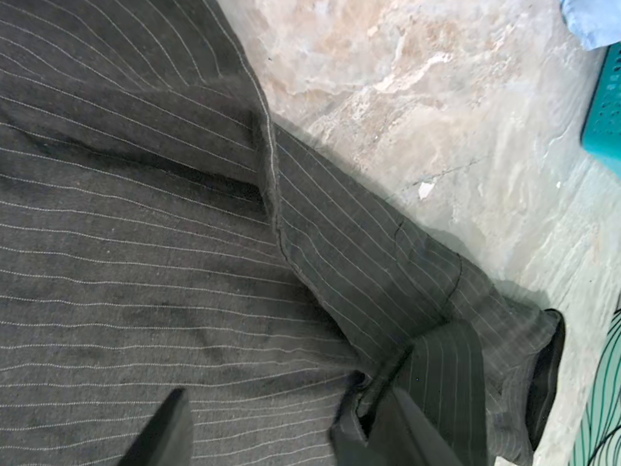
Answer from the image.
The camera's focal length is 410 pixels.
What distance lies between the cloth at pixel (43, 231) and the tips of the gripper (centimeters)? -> 17.0 cm
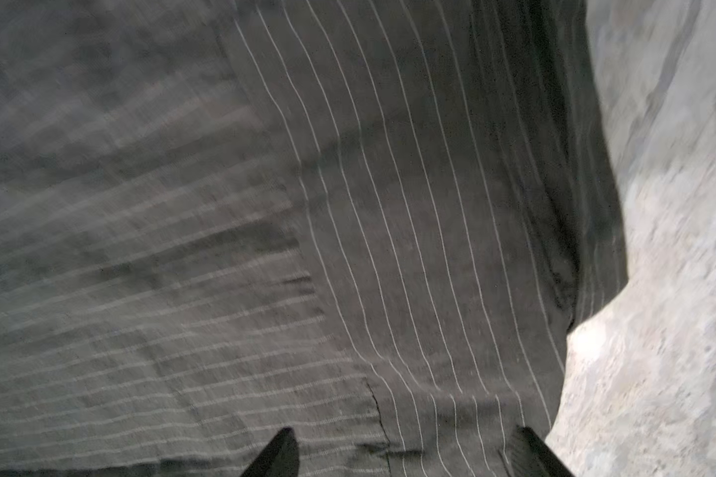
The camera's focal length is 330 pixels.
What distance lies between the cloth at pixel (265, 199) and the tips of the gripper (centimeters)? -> 13.0 cm
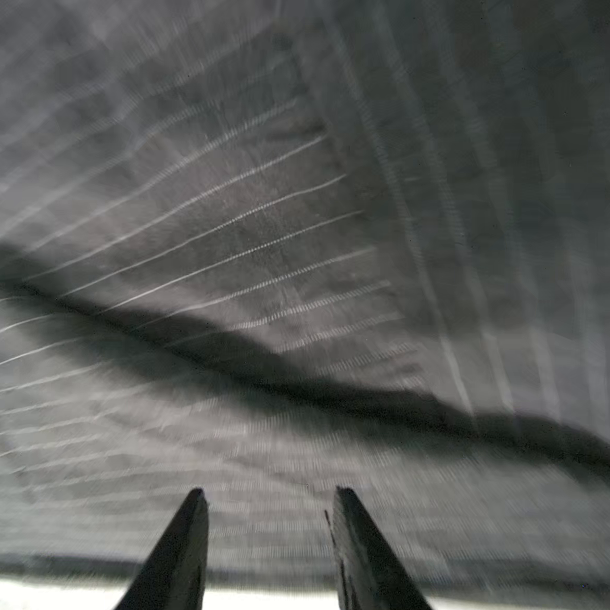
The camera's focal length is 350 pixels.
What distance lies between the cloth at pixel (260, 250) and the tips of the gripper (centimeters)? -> 7.5 cm
